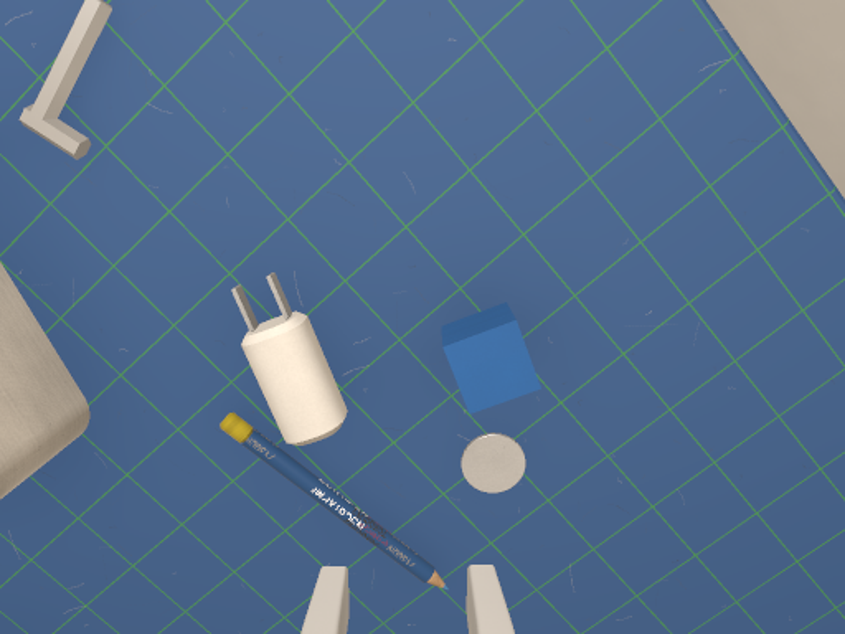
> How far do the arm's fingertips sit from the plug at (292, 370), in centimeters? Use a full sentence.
The Euclidean distance from the gripper fingertips to the plug at (292, 370) is 8.0 cm.
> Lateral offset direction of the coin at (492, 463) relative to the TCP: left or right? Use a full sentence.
With the gripper as reference, the coin at (492, 463) sits to the right.
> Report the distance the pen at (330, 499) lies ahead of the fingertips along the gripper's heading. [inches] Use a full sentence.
The forward distance from the fingertips along the gripper's pointing direction to the pen at (330, 499) is 3.0 in.
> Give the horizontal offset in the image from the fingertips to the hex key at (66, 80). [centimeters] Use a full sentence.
The left/right displacement of the hex key at (66, 80) relative to the tool tip is 10.8 cm to the left.
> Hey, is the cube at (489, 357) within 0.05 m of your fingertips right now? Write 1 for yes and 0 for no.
0
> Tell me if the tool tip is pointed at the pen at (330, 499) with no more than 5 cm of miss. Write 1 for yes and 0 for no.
1
